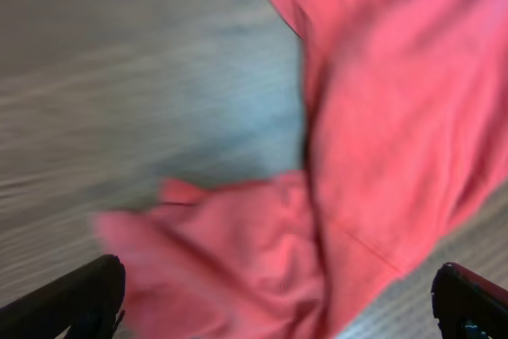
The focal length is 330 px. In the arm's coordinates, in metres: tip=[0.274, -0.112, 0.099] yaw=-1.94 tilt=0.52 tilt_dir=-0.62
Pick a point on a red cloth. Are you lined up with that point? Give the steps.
Red cloth: pixel (454, 61)
Where the gripper would land: (257, 227)
Gap right in the picture ≈ 0.127 m
Gap up in the picture ≈ 0.104 m
Picture right, in the arm's axes = (cos(yaw), sin(yaw)) = (cos(-1.94), sin(-1.94)) = (-0.361, -0.933)
Picture up, in the arm's axes = (-sin(yaw), cos(yaw)) = (0.933, -0.361)
Move = gap right · picture right + gap up · picture up = 0.127 · (-0.361, -0.933) + 0.104 · (0.933, -0.361) = (0.051, -0.156) m
New position = tip + move = (0.274, -0.112) + (0.051, -0.156) = (0.325, -0.268) m
Distance to move = √(0.051² + (-0.156)²) = 0.164 m
Lined up (within 0.02 m)? 0.164 ≥ 0.02, so no
